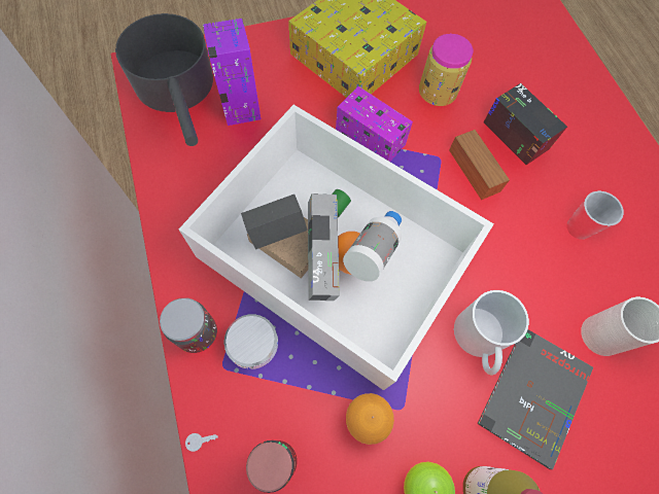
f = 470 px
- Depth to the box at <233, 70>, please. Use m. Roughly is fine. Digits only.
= 0.82
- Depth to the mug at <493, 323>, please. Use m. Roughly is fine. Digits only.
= 0.81
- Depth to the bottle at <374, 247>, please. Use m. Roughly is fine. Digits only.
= 0.71
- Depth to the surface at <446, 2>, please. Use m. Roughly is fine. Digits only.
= 1.11
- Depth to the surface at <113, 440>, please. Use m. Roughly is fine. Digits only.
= 0.91
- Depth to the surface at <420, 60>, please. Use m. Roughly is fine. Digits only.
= 1.04
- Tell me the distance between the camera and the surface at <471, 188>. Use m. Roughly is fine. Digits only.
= 0.92
